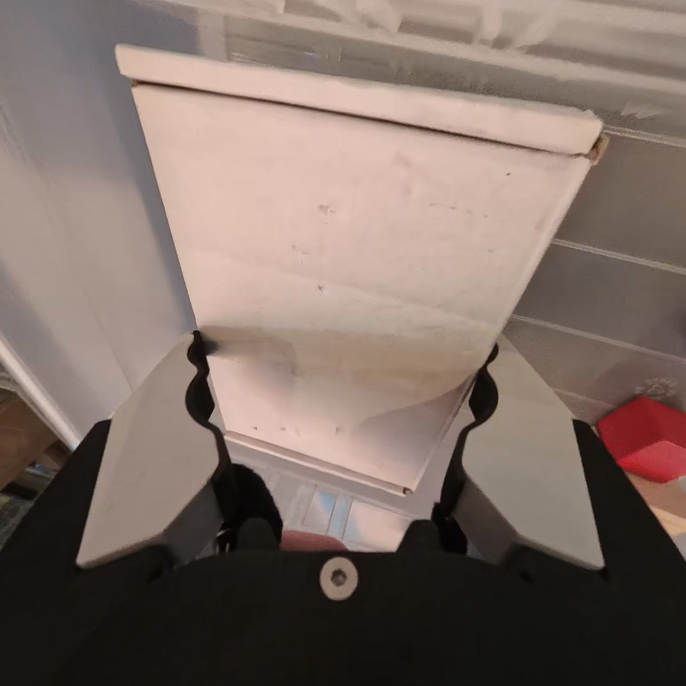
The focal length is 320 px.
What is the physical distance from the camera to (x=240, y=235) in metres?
0.098

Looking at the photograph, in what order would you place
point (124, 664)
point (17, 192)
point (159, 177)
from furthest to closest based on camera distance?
point (17, 192) → point (159, 177) → point (124, 664)

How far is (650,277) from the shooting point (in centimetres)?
12.2

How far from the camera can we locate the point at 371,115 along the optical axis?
7.3 cm

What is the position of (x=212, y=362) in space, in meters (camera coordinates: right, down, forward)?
(-0.056, 0.009, 0.137)

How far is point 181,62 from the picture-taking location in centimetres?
7.5

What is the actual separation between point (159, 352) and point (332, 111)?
220mm

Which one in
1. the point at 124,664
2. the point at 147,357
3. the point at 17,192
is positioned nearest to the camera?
the point at 124,664

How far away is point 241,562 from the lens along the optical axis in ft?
0.162

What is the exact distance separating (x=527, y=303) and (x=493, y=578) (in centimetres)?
12.1

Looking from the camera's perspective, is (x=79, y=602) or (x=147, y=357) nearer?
(x=79, y=602)

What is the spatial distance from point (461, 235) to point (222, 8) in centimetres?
11.1

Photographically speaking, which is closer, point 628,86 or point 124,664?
point 124,664

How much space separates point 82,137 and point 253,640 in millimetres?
203

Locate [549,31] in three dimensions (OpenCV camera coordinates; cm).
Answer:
(5.8, -8.7, 9.4)

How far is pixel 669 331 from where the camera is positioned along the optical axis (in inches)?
5.17

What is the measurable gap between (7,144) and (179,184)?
148 millimetres

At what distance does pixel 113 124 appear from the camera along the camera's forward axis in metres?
0.143

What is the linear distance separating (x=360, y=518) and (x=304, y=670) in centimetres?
46.5

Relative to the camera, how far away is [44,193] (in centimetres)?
17.5

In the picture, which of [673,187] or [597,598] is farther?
[673,187]

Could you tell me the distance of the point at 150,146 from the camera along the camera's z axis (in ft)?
0.293

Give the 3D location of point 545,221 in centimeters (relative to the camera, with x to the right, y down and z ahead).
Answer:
(4.7, -2.8, 7.6)
